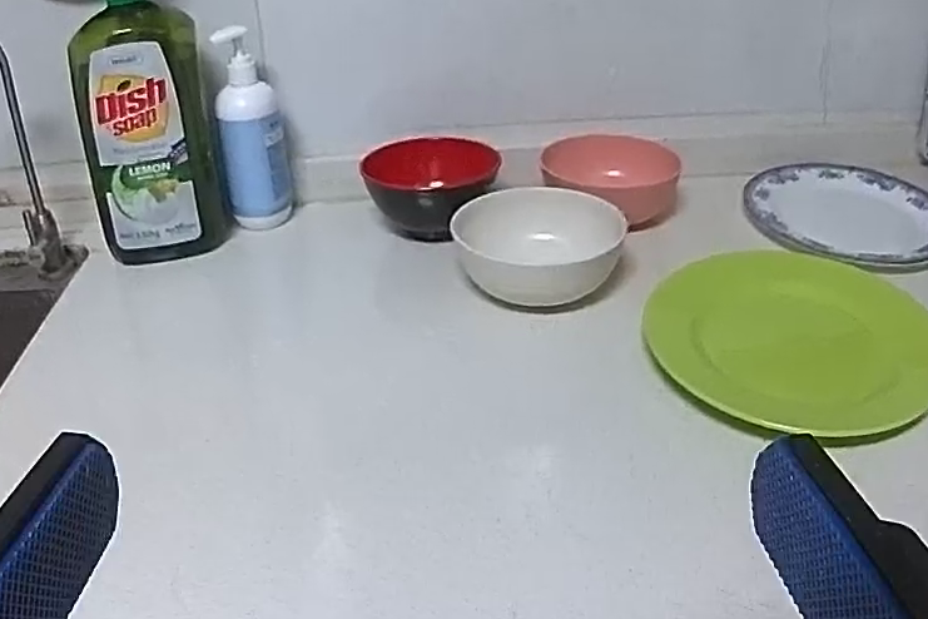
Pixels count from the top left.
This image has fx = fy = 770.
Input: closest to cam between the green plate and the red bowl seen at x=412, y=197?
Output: The green plate.
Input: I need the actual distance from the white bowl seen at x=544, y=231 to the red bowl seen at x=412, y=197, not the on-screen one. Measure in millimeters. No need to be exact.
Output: 107 millimeters.
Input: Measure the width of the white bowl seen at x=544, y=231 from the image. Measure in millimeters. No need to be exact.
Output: 122 millimeters.
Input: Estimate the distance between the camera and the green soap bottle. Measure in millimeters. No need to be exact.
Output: 564 millimeters.
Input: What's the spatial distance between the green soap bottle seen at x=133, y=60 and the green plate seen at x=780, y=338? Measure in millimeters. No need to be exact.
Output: 521 millimeters.
